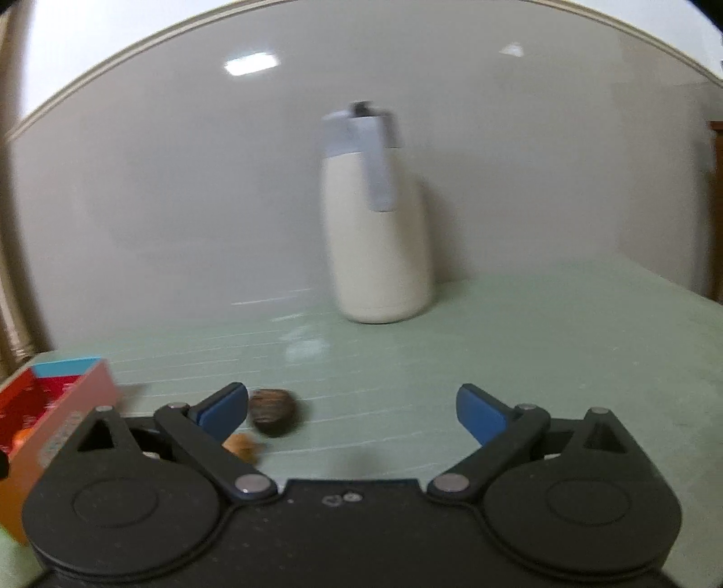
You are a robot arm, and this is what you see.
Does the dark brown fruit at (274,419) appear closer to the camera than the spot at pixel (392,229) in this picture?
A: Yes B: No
A: Yes
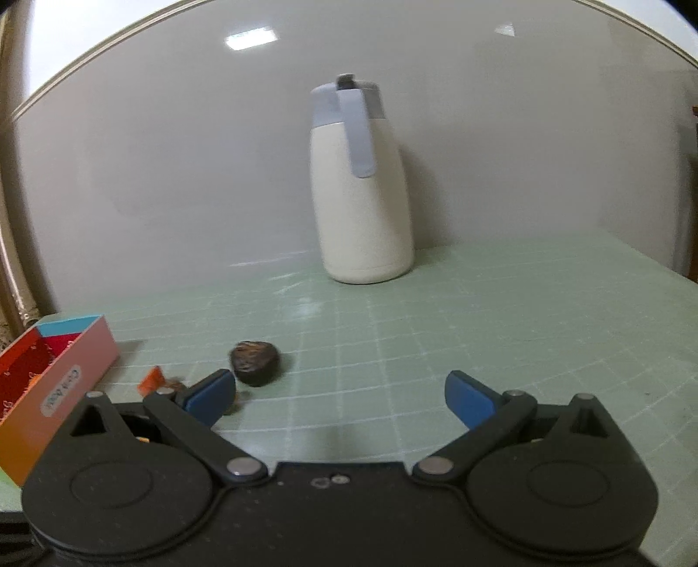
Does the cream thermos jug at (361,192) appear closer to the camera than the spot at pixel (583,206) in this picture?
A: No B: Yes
B: Yes
